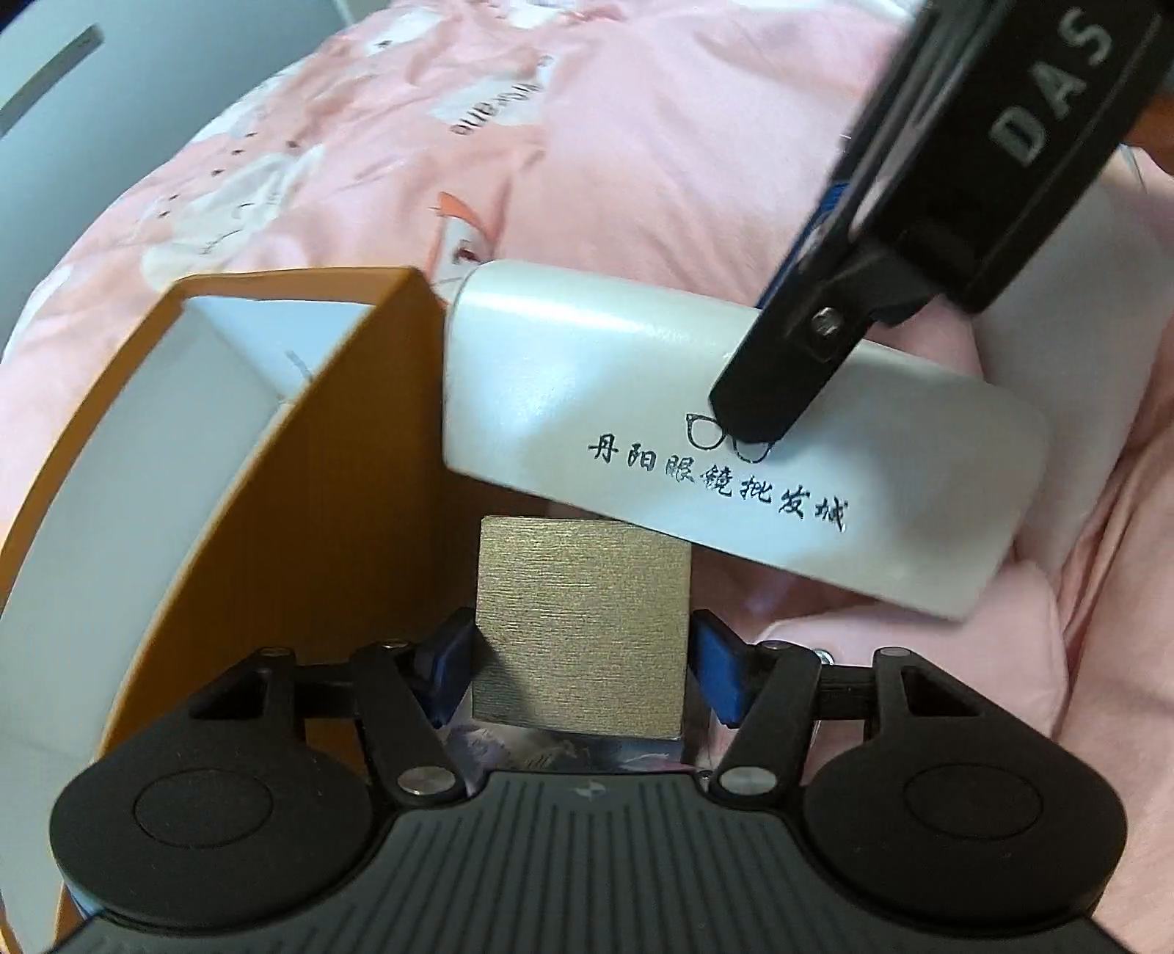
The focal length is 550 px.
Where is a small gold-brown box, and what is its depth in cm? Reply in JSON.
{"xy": [582, 624], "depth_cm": 13.7}
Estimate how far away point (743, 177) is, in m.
0.170
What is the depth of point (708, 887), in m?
0.043
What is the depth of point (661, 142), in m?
0.188
